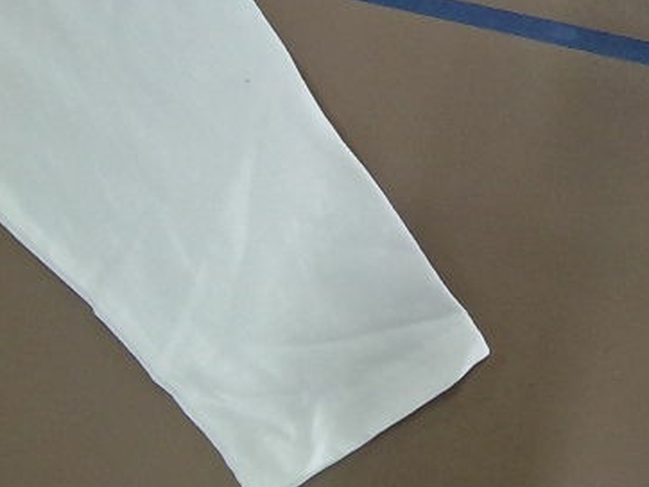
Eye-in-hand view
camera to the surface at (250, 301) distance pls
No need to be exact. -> 383 mm
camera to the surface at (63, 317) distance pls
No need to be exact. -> 409 mm
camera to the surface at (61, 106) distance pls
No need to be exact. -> 418 mm
